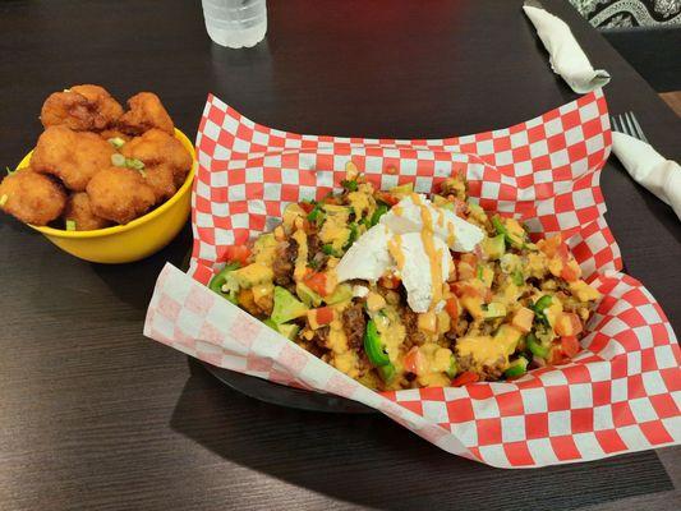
* **lens-to-fried cauliflower bite located at (70, 156) distance:** 46.0 centimeters.
* **the yellow bowl distance from lens:** 47.0 centimeters.
* **the diced green pepper located at (374, 345) distance from viewpoint:** 43.8 centimeters.
* **camera depth of the spot at (541, 161):** 55.5 centimeters.
* **the fried cauliflower bite located at (70, 156) → the diced green pepper located at (374, 345) length:** 22.1 centimeters.
* **est. distance the spot at (530, 183) to the yellow bowl located at (132, 231):** 28.8 centimeters.
* **the spot at (447, 107) camera depth:** 66.4 centimeters.
